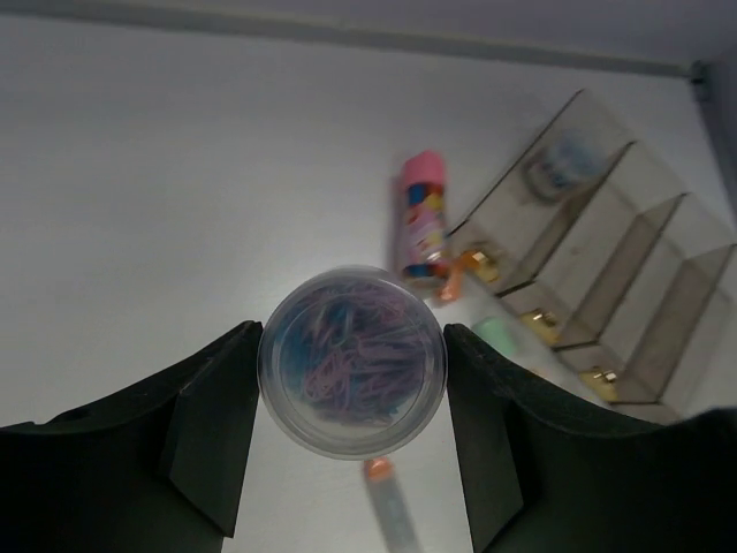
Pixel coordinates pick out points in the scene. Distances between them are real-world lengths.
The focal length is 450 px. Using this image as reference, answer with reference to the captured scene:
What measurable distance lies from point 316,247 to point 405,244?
0.266ft

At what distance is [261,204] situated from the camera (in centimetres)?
40.6

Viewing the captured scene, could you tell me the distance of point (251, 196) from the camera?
405 mm

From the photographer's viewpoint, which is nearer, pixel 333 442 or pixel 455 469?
pixel 333 442

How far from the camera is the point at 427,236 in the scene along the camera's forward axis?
0.396 meters

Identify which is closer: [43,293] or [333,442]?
[333,442]

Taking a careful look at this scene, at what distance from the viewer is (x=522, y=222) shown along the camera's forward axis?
0.479 m

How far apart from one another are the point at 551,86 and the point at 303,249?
375 mm

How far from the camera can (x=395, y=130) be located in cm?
46.5

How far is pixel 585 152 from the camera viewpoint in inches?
18.39

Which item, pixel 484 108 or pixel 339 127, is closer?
pixel 339 127

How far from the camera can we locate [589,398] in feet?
1.471

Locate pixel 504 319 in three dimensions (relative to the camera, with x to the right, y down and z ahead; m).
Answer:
(0.131, 0.036, 0.443)

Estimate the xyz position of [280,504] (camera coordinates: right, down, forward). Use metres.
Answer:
(-0.071, 0.172, 0.349)

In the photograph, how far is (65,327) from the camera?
1.110 feet

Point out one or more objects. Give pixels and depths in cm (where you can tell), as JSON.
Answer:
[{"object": "clear tub", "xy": [351, 363]}, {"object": "tray", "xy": [645, 247], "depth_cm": 45.4}, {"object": "desk", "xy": [174, 173], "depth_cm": 39.1}]

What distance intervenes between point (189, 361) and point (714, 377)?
0.583 m
